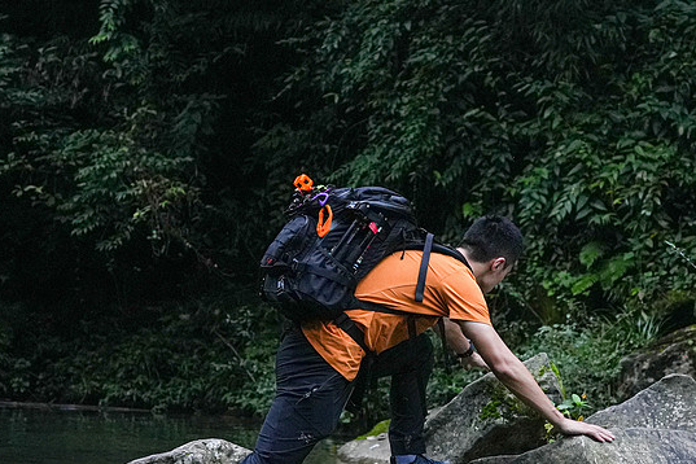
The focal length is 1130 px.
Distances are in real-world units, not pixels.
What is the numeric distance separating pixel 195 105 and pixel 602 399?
25.8 feet

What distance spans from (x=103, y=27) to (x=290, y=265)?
37.3 ft

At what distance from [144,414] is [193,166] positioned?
11.1ft

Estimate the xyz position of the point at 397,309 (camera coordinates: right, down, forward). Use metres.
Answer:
(0.21, 0.32, 4.68)

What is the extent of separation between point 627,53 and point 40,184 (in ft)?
27.9

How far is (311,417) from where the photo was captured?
15.3 feet

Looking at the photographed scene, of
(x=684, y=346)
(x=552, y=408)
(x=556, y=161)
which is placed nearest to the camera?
(x=552, y=408)

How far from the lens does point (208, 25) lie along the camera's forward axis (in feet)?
51.0

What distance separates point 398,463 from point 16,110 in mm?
12048

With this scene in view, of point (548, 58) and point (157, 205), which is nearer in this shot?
point (548, 58)

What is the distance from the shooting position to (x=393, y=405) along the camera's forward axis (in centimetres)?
523

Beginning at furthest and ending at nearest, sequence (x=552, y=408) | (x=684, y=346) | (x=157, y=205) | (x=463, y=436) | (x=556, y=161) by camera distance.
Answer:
(x=157, y=205) → (x=556, y=161) → (x=684, y=346) → (x=463, y=436) → (x=552, y=408)

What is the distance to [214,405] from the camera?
1427 centimetres

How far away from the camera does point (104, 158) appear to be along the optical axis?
575 inches

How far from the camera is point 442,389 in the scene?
11652mm

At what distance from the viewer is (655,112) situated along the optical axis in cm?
1127

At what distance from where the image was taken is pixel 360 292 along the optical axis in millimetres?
4666

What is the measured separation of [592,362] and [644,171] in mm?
2343

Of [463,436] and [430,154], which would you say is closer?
[463,436]

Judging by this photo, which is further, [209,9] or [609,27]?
[209,9]

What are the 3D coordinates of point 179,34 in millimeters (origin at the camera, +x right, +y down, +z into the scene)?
(-2268, -2678, 15485)

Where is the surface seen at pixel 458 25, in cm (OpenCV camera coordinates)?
(132, -248, 1343)

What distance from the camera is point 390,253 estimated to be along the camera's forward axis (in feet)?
15.5
